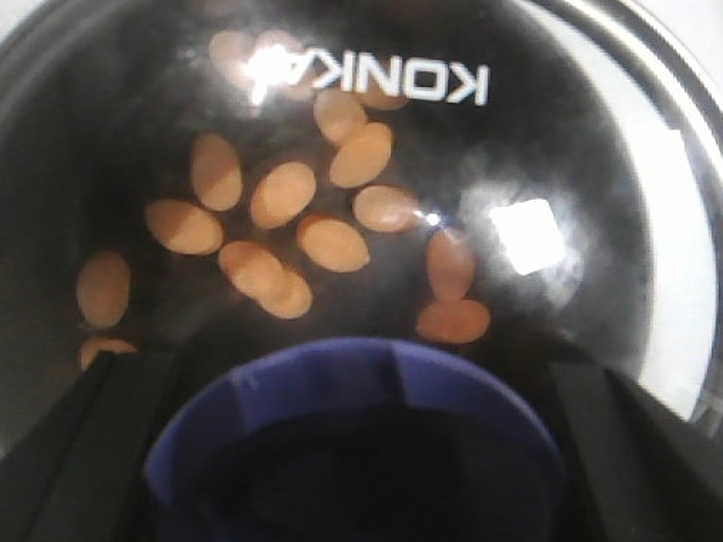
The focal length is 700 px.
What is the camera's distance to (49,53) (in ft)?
0.504

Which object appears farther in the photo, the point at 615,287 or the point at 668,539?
the point at 615,287

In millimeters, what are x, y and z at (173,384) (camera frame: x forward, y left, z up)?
(84, 22, -13)

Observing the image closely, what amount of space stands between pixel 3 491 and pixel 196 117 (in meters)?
0.108

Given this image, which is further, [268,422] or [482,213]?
[482,213]

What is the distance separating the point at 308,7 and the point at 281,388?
9.3cm

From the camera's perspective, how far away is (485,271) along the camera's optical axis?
0.567ft

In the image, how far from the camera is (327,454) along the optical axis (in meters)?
0.080

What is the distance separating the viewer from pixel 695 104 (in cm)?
13.5

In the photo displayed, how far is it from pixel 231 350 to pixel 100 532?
13.3cm

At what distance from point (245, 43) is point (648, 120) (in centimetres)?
9.9

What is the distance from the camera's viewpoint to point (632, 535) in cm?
6.8

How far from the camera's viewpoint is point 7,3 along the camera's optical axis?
0.740ft

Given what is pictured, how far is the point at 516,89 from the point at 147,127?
85 millimetres

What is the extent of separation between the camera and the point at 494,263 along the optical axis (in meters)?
0.173

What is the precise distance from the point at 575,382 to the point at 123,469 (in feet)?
0.176

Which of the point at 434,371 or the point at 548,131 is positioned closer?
the point at 434,371

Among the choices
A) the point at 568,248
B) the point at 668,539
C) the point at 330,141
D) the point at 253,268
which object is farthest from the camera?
the point at 253,268

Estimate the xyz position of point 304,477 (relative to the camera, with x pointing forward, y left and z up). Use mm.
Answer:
(80, 6, -23)

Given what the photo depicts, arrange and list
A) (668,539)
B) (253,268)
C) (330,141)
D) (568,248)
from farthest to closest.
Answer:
(253,268), (568,248), (330,141), (668,539)

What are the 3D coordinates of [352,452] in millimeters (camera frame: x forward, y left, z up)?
(80, 1, -21)

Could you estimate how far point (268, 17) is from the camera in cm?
14.5

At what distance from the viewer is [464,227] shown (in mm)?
171
